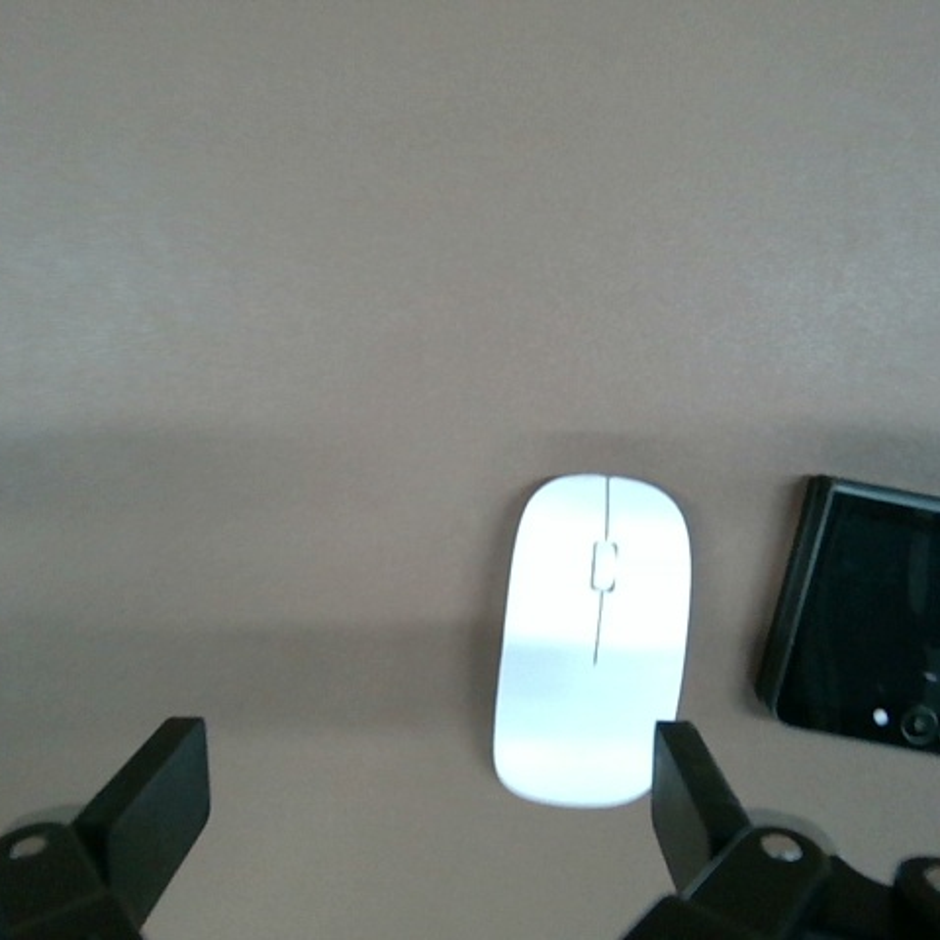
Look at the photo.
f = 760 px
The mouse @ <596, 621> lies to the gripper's right.
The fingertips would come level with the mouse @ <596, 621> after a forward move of 7 centimeters.
